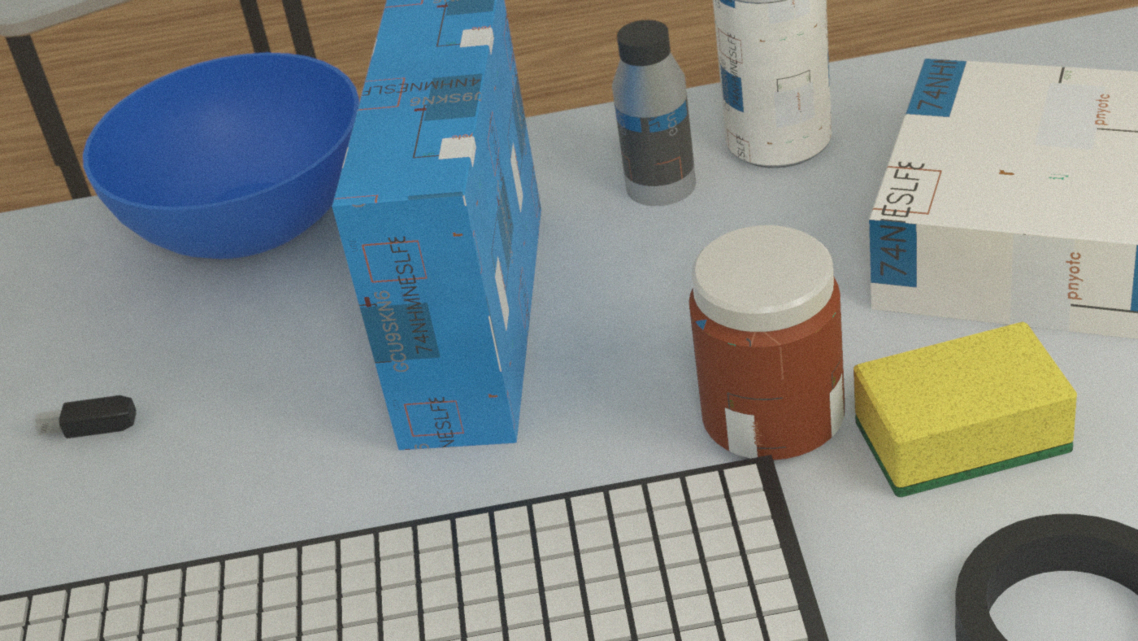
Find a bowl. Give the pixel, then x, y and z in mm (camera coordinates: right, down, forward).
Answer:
[225, 153], at (-225, -109, 1121)

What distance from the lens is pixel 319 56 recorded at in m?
3.072

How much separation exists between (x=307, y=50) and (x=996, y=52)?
5.229 feet

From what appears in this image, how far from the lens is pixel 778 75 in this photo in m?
1.007

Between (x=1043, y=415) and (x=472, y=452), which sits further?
(x=472, y=452)

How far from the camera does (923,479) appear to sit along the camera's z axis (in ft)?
2.702

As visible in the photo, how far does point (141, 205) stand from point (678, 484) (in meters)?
0.369

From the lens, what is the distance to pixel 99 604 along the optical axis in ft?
2.698

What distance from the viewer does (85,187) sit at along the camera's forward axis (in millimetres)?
2521

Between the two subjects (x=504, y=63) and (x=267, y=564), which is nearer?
(x=267, y=564)

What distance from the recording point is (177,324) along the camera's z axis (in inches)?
39.91

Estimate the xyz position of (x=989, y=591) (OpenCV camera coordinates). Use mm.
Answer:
(187, 120, 759)

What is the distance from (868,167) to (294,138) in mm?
370

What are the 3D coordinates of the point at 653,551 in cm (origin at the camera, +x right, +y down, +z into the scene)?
(4.0, 10.8, 80.1)

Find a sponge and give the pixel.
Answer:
[964,408]

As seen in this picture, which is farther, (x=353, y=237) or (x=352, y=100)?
(x=352, y=100)

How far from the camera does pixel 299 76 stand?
1.104 m

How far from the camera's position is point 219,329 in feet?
3.294

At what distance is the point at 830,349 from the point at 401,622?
24.1 cm
